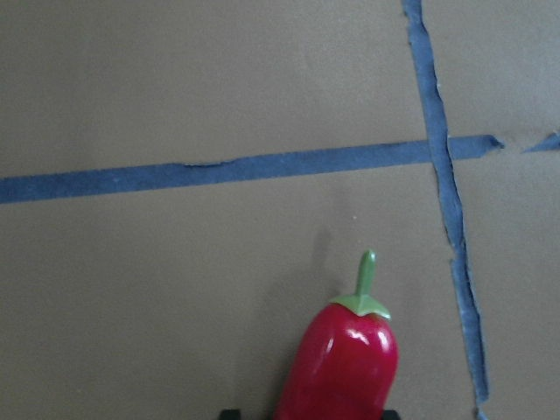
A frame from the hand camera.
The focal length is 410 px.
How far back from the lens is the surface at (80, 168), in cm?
I'd estimate 15.8 centimetres.
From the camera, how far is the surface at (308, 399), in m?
I'd estimate 0.127 metres.
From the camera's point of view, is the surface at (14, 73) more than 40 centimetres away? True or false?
false
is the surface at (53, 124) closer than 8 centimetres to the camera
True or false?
false
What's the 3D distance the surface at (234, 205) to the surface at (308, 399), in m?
I get 0.076 metres.
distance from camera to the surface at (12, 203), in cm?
Approximately 15.3 centimetres.
